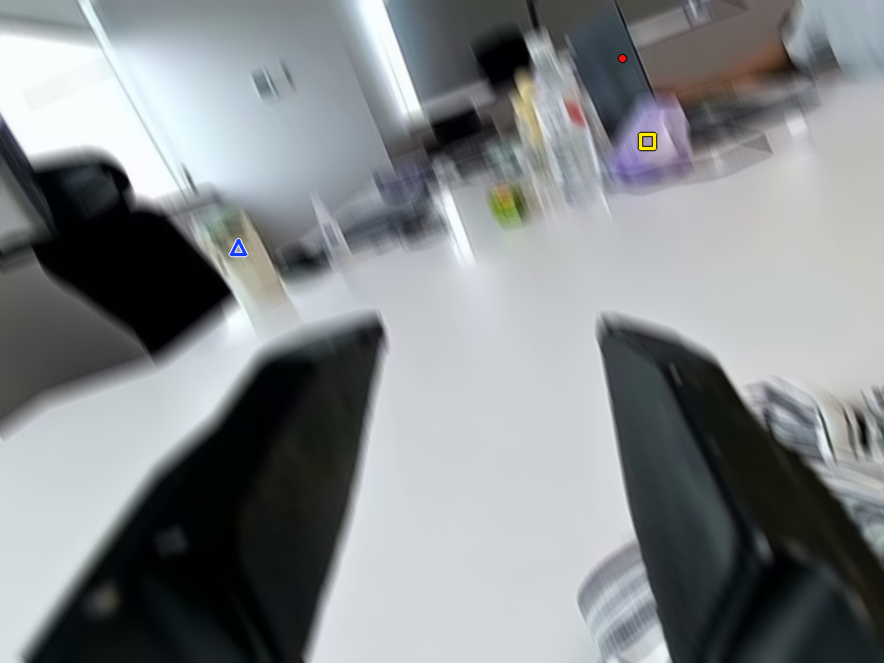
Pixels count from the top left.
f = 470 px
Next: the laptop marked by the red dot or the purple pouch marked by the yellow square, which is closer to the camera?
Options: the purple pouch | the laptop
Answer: the purple pouch
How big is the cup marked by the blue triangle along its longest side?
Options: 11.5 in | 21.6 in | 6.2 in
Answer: 6.2 in
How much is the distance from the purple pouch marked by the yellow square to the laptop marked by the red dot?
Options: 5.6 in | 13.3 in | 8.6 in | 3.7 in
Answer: 8.6 in
